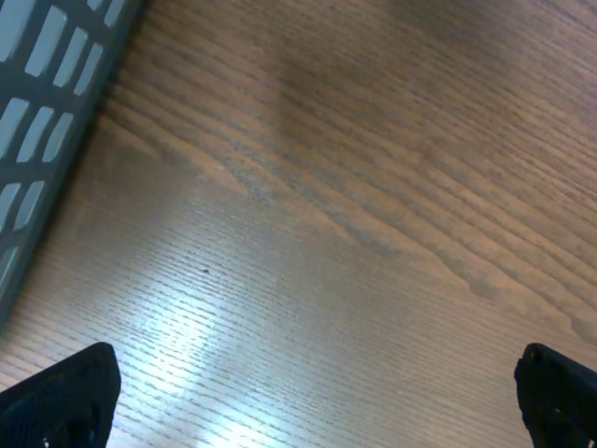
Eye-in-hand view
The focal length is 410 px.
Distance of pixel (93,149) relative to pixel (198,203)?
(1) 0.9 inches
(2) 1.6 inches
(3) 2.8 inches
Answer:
(3) 2.8 inches
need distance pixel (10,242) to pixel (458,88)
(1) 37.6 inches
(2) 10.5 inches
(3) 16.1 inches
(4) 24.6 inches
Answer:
(2) 10.5 inches
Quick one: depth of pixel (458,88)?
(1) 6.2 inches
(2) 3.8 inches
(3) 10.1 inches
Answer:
(3) 10.1 inches
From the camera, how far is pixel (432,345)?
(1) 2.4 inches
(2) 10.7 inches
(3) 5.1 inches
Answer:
(2) 10.7 inches
